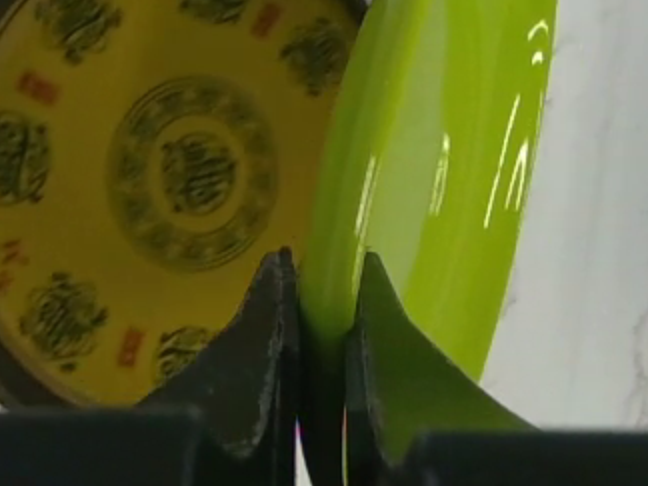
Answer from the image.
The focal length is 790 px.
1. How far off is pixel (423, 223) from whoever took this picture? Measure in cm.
20.5
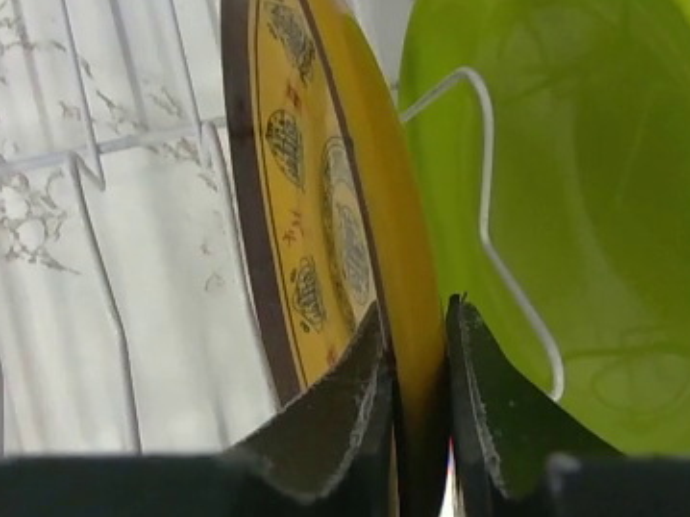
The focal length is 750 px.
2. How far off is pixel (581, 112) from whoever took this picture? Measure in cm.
15.9
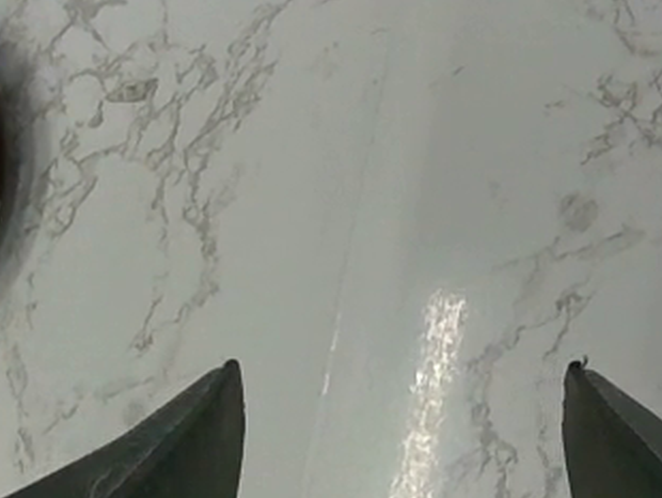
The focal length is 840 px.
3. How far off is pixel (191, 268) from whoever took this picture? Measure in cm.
34.1
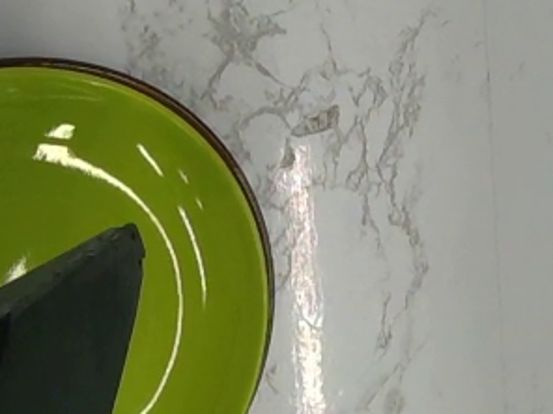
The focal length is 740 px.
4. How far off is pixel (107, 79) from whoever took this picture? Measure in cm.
22.4
